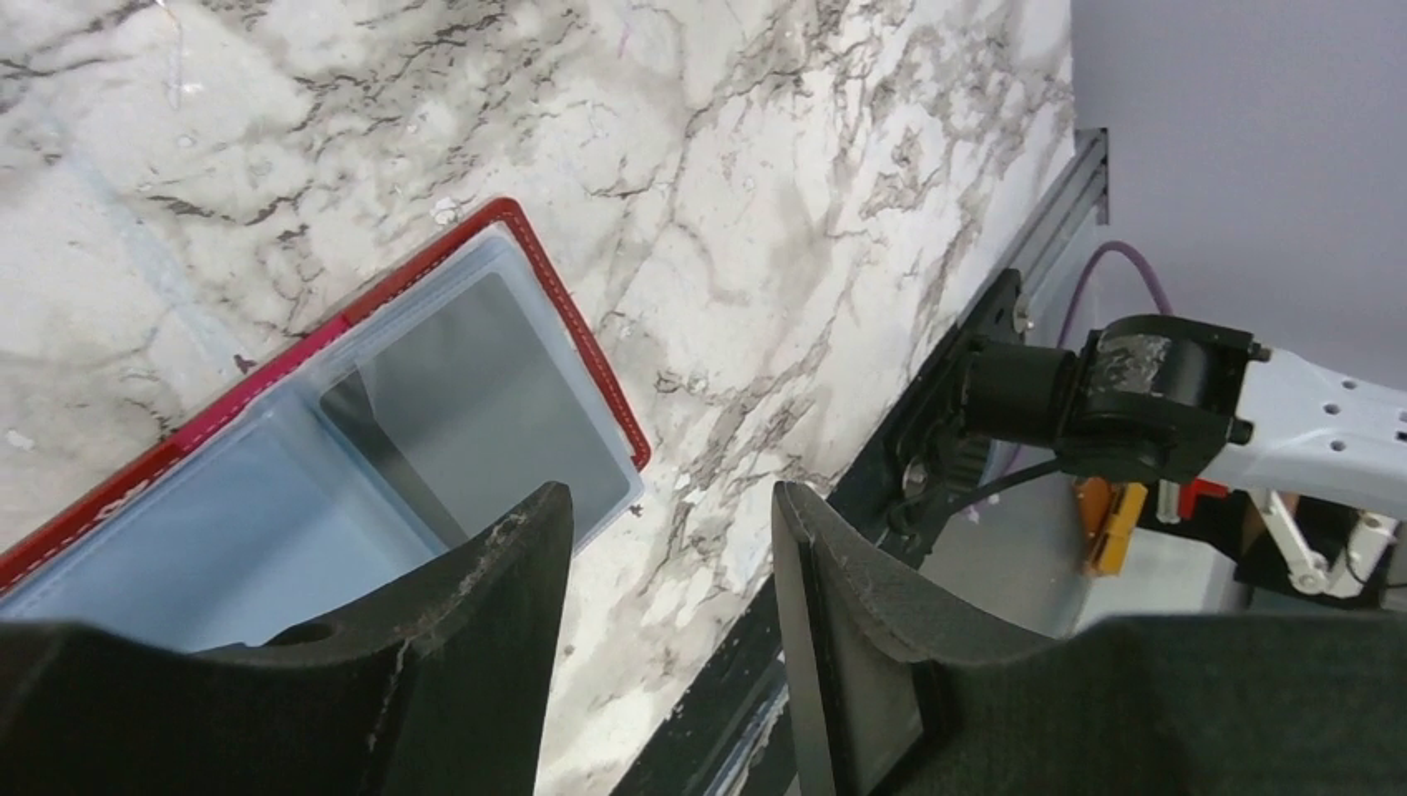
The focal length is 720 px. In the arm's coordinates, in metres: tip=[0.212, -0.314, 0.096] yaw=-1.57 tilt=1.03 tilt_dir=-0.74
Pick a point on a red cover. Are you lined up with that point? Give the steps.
Red cover: pixel (65, 529)
Spot straight below the gripper: (493, 446)
Error right in the picture ~ -0.087 m
Error up in the picture ~ -0.003 m
Picture right, in the arm's axes = (cos(yaw), sin(yaw)) = (cos(-1.57), sin(-1.57)) = (0.001, -1.000)
Picture up, in the arm's axes = (-sin(yaw), cos(yaw)) = (1.000, 0.001)
Move = error right * picture right + error up * picture up = -0.087 * (0.001, -1.000) + (-0.003) * (1.000, 0.001) = (-0.003, 0.087) m
Goal = tip + move = (0.212, -0.314) + (-0.003, 0.087) = (0.209, -0.227) m
Length of the move = sqrt((-0.003)**2 + 0.087**2) = 0.087 m
Lined up (within 0.02 m)? 0.087 >= 0.02, so no
